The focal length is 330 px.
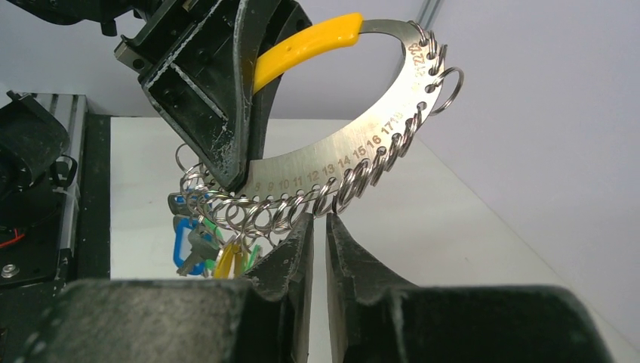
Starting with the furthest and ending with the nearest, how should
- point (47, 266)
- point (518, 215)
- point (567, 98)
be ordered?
point (518, 215)
point (567, 98)
point (47, 266)

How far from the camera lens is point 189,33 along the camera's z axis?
0.585 ft

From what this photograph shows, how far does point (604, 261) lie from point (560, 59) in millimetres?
350

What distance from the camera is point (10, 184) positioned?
0.320m

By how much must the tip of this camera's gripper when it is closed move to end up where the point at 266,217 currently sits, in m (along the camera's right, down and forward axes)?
(-0.026, 0.000, 0.011)

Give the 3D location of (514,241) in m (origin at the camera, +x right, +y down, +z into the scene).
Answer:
(0.378, 0.118, 0.636)

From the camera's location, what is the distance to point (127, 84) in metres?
0.626

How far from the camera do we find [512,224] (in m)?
0.659

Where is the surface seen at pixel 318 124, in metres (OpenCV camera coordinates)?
(-0.012, -0.137, 0.777)

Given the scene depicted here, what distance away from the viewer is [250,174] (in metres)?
0.161

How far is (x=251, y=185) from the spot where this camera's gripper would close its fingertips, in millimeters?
37

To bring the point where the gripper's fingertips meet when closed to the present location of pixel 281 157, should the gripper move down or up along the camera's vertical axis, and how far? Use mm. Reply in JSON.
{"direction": "up", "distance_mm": 28}

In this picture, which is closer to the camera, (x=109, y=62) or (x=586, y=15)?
(x=586, y=15)

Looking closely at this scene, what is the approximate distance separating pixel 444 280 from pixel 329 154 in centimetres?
45.0

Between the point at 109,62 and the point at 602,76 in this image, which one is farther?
the point at 109,62

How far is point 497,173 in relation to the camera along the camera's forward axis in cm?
67.6

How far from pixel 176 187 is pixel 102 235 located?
4.71 inches

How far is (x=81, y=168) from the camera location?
1.596 ft

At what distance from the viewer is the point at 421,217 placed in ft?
2.021

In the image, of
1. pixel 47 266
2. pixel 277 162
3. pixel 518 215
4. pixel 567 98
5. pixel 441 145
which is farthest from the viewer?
pixel 441 145

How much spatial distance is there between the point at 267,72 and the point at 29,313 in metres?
0.356

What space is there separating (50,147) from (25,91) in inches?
13.75

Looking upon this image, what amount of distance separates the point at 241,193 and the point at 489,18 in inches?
28.45

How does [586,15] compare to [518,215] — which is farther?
[518,215]

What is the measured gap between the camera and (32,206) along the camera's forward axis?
1.199 ft

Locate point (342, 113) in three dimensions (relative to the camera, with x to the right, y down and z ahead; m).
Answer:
(0.053, -0.190, 0.901)

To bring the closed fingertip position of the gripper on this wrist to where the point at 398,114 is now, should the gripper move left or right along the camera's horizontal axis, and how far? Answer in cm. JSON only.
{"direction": "right", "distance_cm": 3.3}
